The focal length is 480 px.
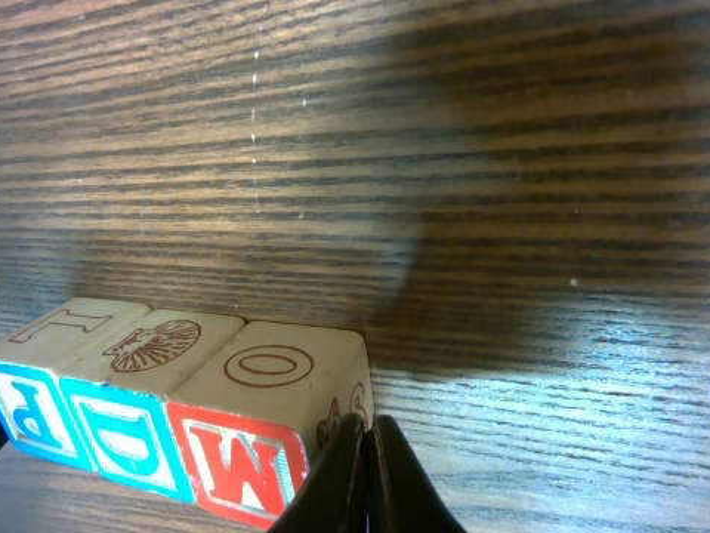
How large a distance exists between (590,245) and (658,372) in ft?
0.090

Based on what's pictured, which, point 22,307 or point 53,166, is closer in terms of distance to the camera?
point 53,166

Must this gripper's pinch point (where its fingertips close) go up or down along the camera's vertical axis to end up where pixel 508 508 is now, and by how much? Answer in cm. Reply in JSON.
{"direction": "down", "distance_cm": 2.3}

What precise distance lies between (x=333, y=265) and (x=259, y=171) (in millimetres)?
25

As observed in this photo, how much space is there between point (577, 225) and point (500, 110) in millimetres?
23

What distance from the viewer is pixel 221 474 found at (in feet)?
0.312

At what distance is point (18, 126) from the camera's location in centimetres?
11.9

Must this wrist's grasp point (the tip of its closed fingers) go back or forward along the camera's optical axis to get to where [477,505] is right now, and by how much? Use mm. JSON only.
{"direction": "forward", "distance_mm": 20}

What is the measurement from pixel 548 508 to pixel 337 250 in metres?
0.075

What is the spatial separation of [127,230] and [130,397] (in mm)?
44

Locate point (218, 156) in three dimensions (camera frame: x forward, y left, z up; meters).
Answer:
(0.101, 0.029, 0.023)

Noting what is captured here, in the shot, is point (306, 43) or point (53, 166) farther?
point (53, 166)

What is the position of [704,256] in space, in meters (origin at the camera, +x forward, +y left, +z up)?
(0.074, -0.055, 0.002)

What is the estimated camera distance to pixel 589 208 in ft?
0.255

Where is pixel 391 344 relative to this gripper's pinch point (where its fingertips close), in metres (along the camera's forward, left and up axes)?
(0.009, -0.006, 0.018)

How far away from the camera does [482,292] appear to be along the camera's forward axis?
0.091m

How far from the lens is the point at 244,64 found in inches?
3.54

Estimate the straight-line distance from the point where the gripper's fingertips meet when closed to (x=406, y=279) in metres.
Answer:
0.033

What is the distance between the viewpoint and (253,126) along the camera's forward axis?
0.310ft

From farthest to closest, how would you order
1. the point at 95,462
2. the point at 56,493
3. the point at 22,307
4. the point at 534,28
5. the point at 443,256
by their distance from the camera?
1. the point at 56,493
2. the point at 22,307
3. the point at 95,462
4. the point at 443,256
5. the point at 534,28

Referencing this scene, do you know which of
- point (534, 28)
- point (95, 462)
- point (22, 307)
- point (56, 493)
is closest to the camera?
point (534, 28)

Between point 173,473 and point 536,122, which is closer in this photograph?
point 536,122

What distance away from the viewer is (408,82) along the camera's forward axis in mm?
80

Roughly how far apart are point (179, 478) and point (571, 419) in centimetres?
8.2

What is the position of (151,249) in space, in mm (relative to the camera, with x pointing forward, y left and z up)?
(120, 50, 4)

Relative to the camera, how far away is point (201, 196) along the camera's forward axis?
10.7 cm

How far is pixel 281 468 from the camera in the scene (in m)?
0.087
